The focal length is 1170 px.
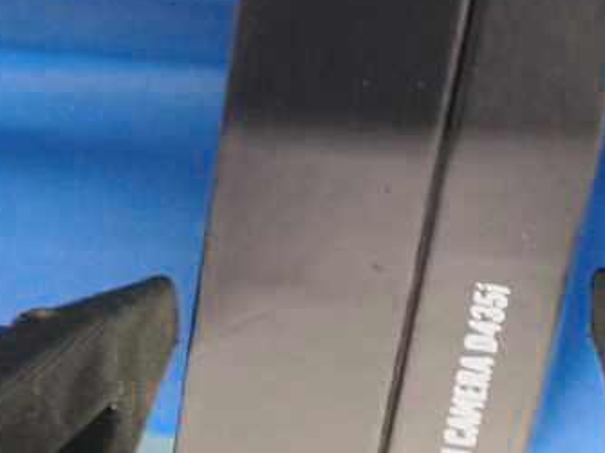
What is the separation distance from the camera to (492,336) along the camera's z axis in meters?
0.17

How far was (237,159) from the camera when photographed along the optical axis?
165 mm

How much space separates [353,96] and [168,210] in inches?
4.42

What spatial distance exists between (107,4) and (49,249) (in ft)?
0.19

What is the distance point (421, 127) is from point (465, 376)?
37 mm

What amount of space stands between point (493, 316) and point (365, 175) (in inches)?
1.08

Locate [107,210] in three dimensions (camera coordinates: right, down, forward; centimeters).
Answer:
(-4.4, -0.4, 26.7)

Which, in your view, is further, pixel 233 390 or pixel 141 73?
pixel 141 73

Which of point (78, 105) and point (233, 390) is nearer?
point (233, 390)

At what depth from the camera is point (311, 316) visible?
6.69 inches

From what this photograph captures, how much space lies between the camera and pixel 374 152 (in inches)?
6.38

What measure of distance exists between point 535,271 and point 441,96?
0.093 feet

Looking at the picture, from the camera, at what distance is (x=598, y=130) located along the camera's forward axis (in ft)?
0.52

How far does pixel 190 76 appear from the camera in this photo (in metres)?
0.26

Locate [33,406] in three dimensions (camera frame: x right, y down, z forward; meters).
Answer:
(-0.026, 0.018, 0.116)

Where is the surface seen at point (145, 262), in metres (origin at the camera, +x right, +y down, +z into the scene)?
(-0.035, 0.008, 0.269)

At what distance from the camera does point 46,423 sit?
119 millimetres

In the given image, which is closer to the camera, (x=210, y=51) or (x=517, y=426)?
(x=517, y=426)

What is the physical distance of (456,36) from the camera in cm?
15.6

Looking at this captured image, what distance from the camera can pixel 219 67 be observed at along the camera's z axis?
0.841 ft

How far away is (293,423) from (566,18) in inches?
2.77
